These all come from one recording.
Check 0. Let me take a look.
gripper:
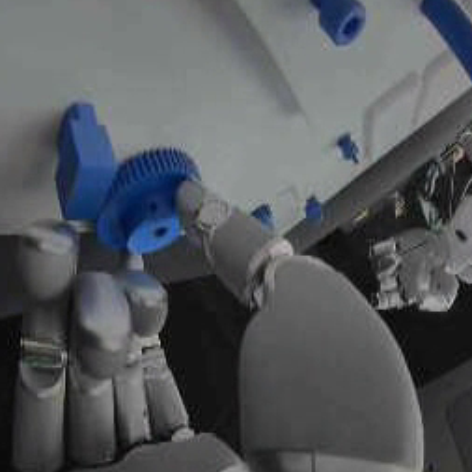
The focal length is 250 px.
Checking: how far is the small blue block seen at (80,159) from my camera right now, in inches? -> 2.4 inches
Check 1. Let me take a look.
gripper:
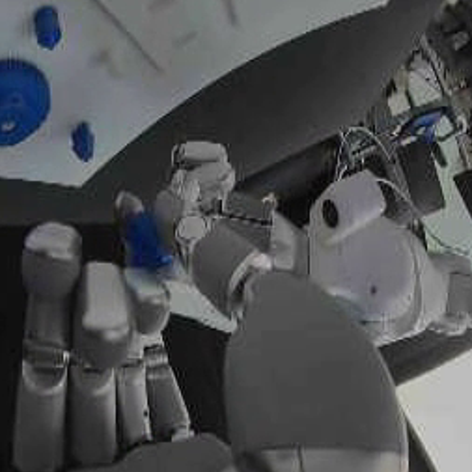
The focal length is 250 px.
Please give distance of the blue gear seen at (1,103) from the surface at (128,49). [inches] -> 3.5 inches
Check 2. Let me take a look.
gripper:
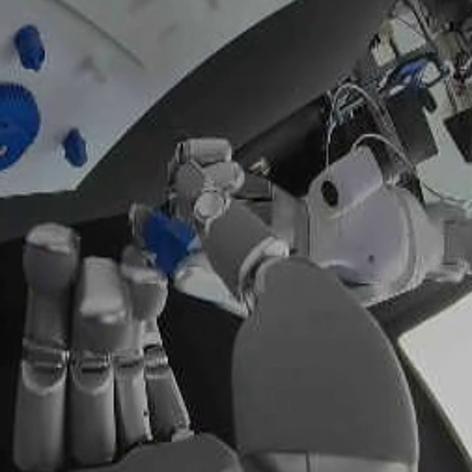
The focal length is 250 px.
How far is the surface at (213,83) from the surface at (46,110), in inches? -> 7.6 inches
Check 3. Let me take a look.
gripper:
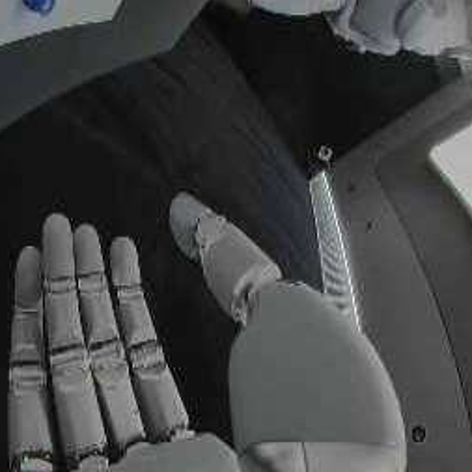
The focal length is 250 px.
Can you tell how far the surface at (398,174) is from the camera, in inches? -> 80.7 inches
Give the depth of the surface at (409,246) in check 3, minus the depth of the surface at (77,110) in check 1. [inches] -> 56.5 inches
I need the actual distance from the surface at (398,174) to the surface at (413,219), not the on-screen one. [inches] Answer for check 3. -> 19.5 inches
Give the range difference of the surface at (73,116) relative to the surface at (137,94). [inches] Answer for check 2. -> -1.5 inches
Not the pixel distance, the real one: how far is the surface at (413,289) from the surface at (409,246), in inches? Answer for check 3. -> 11.6 inches
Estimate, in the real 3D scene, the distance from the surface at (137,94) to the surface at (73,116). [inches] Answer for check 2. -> 2.4 inches
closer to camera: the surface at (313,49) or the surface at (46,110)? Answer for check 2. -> the surface at (46,110)
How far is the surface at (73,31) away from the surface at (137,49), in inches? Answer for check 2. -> 2.0 inches
